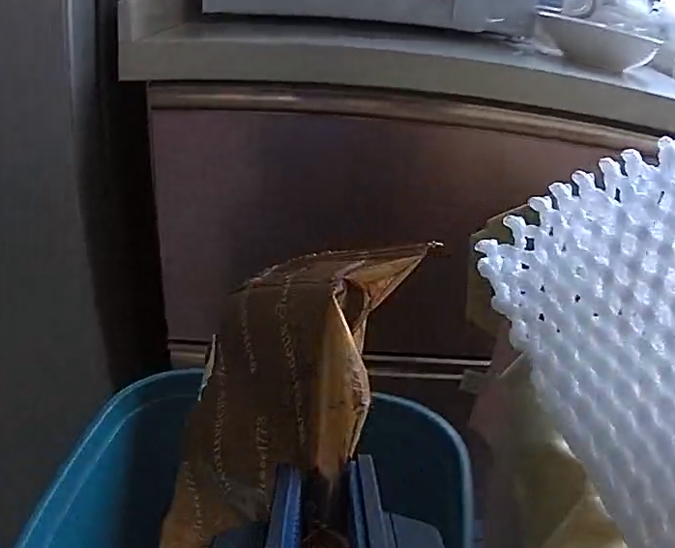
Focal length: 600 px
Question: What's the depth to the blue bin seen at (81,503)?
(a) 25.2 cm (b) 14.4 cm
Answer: (a) 25.2 cm

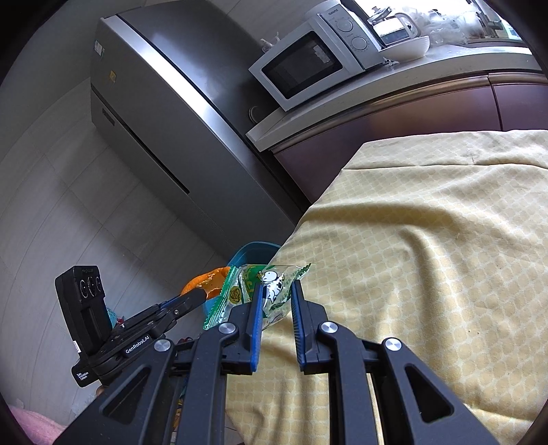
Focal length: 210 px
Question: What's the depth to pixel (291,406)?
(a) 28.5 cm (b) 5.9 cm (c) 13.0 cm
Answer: (c) 13.0 cm

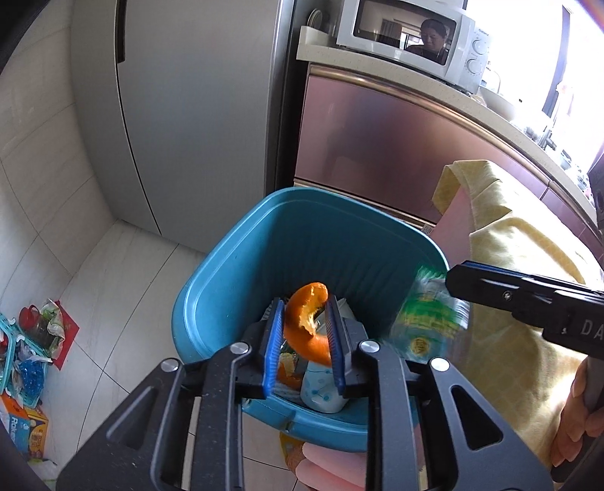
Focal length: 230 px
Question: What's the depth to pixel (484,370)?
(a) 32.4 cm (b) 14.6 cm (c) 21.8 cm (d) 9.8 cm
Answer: (d) 9.8 cm

